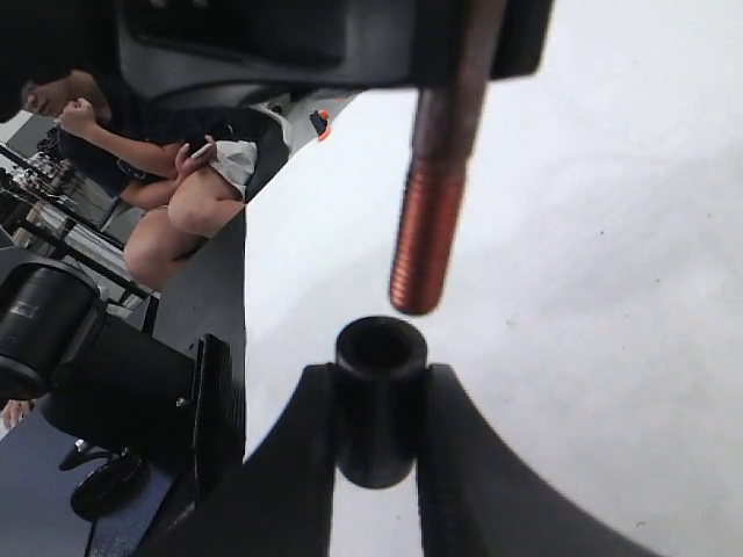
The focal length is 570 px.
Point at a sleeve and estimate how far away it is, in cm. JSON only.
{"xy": [380, 402], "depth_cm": 10.5}
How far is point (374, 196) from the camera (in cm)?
47.4
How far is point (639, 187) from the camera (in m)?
0.286
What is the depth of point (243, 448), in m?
0.397
